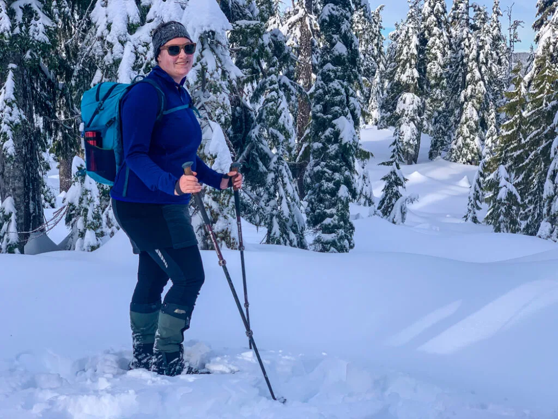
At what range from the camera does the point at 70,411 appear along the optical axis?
9.21 ft

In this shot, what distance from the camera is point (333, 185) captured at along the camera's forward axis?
1483 centimetres

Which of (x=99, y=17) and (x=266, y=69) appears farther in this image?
(x=266, y=69)

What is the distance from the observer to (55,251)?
789 cm

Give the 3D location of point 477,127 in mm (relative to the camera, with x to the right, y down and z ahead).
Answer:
(13720, -5680, 34281)

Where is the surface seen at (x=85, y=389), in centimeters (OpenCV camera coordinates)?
(-121, 112, 310)

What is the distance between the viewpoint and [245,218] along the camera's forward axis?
14.1m

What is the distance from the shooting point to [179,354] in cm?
344

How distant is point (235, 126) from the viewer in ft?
36.2

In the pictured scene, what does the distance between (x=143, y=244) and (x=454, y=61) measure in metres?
38.8

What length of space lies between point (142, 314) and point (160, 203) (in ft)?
2.77

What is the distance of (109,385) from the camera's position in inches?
124

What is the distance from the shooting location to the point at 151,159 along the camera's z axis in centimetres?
305

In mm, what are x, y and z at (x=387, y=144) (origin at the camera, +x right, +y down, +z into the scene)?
(9150, -5481, 41656)

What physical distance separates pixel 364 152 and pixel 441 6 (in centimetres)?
2415

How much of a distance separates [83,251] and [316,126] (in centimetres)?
910

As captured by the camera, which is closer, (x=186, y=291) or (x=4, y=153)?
(x=186, y=291)

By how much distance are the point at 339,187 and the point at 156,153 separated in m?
12.0

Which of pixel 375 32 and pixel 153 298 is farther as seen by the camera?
pixel 375 32

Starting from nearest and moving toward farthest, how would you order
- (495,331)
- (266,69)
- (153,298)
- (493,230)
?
1. (153,298)
2. (495,331)
3. (266,69)
4. (493,230)

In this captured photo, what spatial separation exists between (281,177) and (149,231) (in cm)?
876

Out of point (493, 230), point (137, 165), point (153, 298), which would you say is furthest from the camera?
point (493, 230)

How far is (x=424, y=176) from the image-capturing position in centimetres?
3359
